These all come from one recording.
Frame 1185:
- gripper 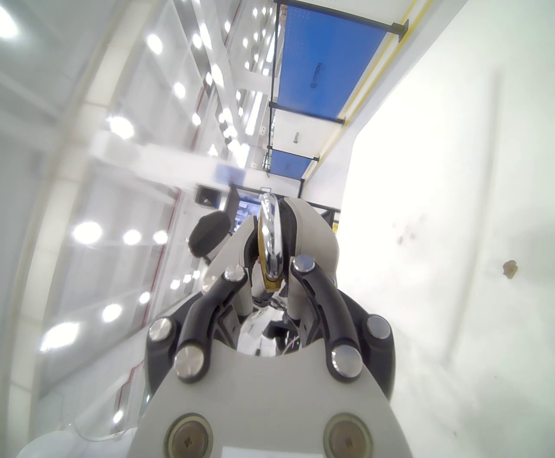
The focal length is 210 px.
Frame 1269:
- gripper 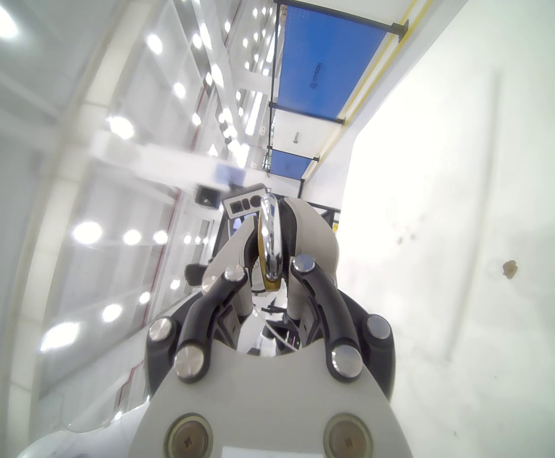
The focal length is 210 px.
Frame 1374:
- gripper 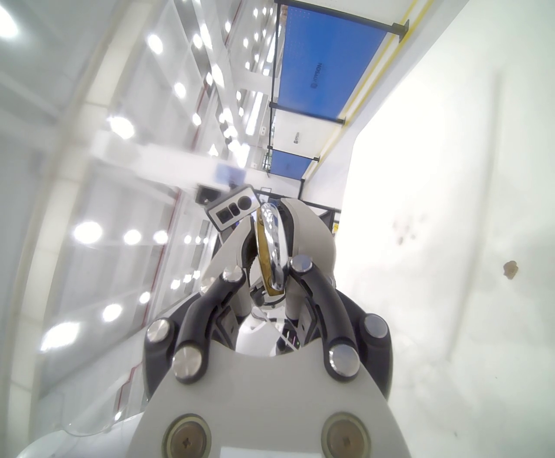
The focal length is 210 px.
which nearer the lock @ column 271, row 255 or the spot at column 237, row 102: the lock @ column 271, row 255
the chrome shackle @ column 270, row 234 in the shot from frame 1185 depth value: 0.10 metres
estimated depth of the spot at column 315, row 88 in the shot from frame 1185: 2.65 metres
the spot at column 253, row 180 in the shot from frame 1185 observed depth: 4.78 metres
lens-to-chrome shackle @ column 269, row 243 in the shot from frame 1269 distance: 0.10 metres
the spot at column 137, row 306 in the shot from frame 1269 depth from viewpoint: 3.91 metres
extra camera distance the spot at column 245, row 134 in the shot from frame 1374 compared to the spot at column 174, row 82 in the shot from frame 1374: 1.93 metres
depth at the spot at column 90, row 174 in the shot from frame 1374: 2.41 metres
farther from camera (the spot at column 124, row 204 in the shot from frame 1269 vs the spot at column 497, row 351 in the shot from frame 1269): the spot at column 124, row 204 in the shot from frame 1269
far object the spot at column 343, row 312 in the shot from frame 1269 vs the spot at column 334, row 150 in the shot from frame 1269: the spot at column 334, row 150 in the shot from frame 1269
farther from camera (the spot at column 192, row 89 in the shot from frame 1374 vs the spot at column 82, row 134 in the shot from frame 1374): the spot at column 192, row 89 in the shot from frame 1374
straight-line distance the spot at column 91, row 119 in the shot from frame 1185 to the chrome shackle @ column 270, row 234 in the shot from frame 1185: 3.00 metres
